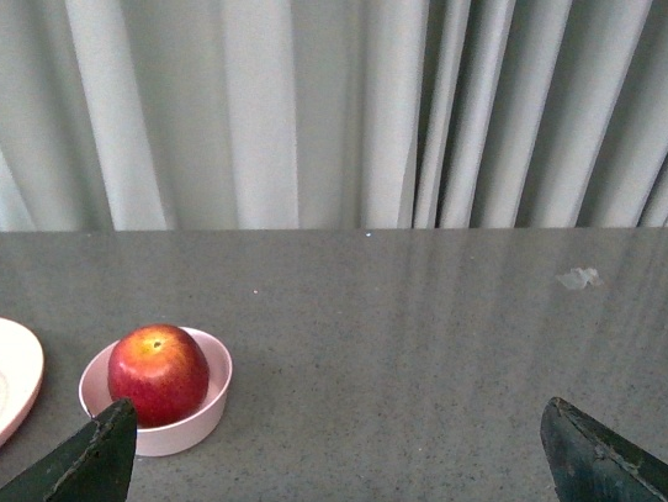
Depth-wise, along the approach, the apple located at (159, 374) lies in front of the fingers by 206 mm.
From the end effector fingertips to the bowl located at (185, 429) it is 281 mm.
In this image, the apple located at (159, 374) sits on the gripper's left.
